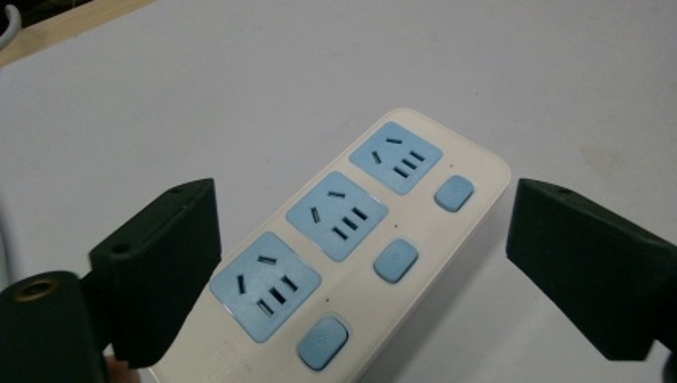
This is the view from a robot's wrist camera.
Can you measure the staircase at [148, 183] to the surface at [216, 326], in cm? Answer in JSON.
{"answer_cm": null}
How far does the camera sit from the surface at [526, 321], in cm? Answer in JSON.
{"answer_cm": 15.2}
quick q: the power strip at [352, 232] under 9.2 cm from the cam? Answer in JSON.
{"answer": false}
